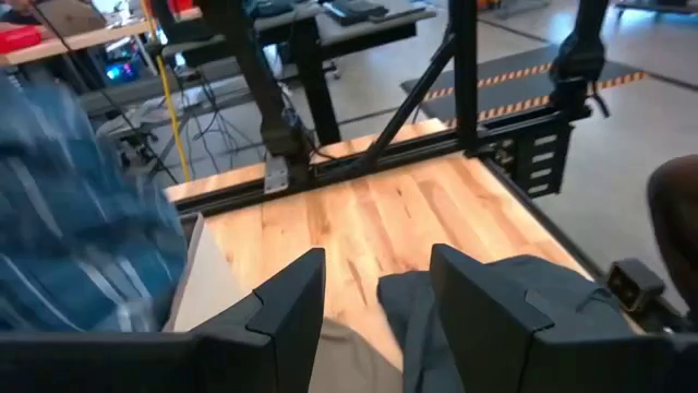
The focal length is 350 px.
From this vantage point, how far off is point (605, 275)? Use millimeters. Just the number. 444
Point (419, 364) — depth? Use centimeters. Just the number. 38.9
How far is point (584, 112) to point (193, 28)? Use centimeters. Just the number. 99.2
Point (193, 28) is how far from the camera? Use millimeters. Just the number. 956
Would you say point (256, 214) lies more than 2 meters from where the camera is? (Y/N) N
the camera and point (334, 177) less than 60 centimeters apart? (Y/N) N
